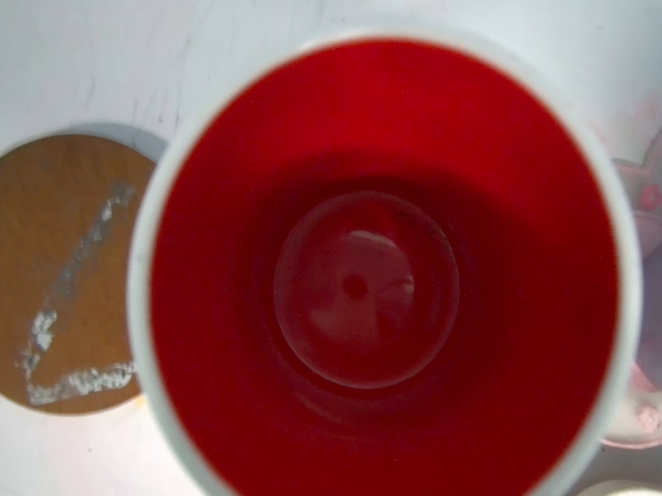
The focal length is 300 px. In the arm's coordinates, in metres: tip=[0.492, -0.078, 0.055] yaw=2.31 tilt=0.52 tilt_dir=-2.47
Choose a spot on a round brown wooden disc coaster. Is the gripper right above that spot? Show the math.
Round brown wooden disc coaster: pixel (33, 273)
Going straight down, the gripper lands at: (356, 403)
Gap right in the image ≈ -0.136 m
Gap up in the image ≈ 0.055 m
Image right, in the arm's axes = (cos(yaw), sin(yaw)) = (cos(2.31), sin(2.31)) = (-0.674, 0.739)
Image up, in the arm's axes = (-sin(yaw), cos(yaw)) = (-0.739, -0.674)
Move = gap right × image right + gap up × image up = -0.136 × (-0.674, 0.739) + 0.055 × (-0.739, -0.674) = (0.051, -0.138) m
Goal = tip + move = (0.492, -0.078) + (0.051, -0.138) = (0.543, -0.216) m
Length of the move = √(0.051² + (-0.138)²) = 0.147 m
Lined up (within 0.02 m)? 0.147 ≥ 0.02, so no
